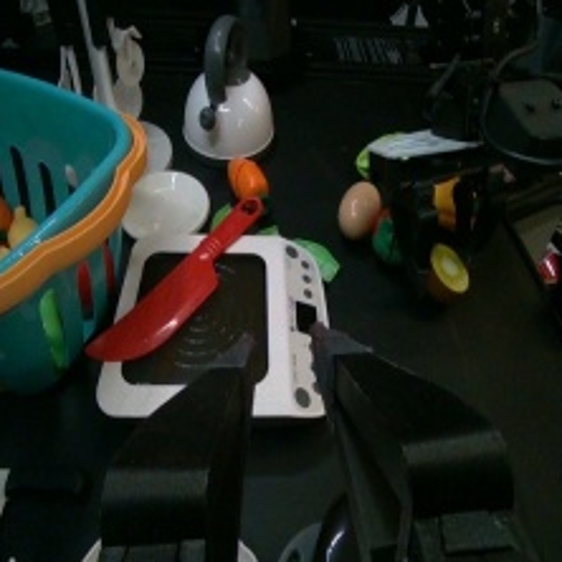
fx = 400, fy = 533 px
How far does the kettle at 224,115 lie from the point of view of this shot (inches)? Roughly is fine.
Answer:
20
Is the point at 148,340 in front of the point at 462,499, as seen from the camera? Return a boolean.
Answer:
false
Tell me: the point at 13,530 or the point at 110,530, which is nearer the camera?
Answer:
point at 110,530
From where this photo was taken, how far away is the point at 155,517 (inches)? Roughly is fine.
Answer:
2
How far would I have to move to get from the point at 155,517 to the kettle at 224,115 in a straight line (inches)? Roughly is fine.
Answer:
19
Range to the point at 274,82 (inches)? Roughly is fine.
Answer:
26
